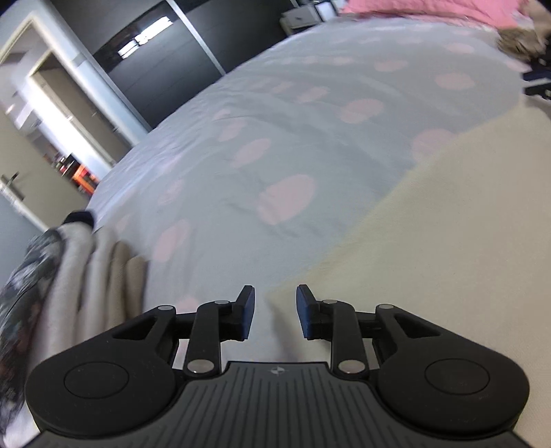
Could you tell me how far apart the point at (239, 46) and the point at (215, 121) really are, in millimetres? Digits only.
1767
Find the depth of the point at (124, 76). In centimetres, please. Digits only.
159.0
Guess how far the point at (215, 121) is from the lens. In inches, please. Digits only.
24.5
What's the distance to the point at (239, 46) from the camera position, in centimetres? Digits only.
180.0
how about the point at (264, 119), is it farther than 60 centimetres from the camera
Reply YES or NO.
NO
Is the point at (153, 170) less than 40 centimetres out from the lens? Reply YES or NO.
NO
